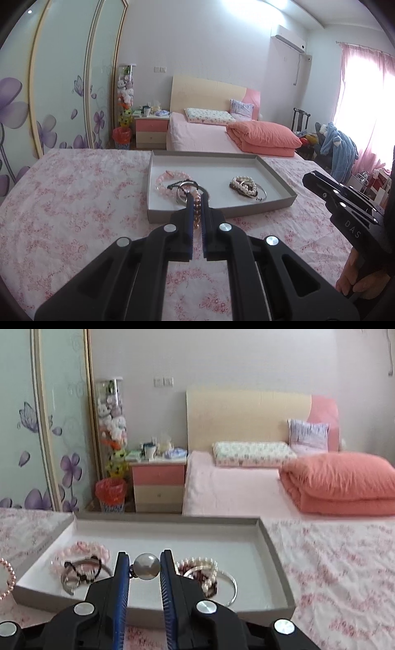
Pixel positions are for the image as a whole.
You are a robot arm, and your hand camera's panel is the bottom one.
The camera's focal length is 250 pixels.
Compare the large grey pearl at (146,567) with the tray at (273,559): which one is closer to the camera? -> the large grey pearl
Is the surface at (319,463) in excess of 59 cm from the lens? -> yes
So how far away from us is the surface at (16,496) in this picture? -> 116 cm
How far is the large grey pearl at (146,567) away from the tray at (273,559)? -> 25 cm
